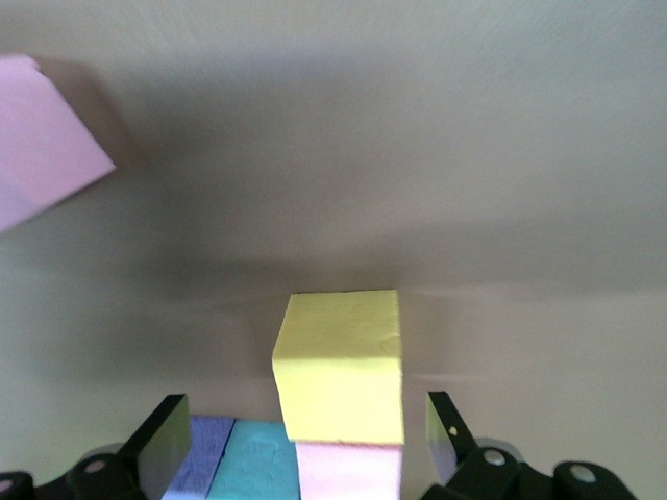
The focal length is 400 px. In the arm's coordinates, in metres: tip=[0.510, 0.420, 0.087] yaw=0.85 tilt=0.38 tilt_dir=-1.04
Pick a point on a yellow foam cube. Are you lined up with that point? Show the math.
Yellow foam cube: at (341, 367)
Going straight down, the gripper lands at: (321, 344)
Error right in the picture ≈ 0.010 m
Error up in the picture ≈ -0.004 m
Picture right, in the arm's axes = (cos(yaw), sin(yaw)) = (cos(0.85), sin(0.85)) = (0.660, 0.751)
Picture up, in the arm's axes = (-sin(yaw), cos(yaw)) = (-0.751, 0.660)
Move = error right · picture right + error up · picture up = 0.010 · (0.660, 0.751) + (-0.004) · (-0.751, 0.660) = (0.010, 0.005) m
Target = tip + move = (0.510, 0.420) + (0.010, 0.005) = (0.520, 0.425) m
Length of the move = √(0.010² + 0.005²) = 0.011 m
Lined up (within 0.02 m)? 0.011 < 0.02, so yes
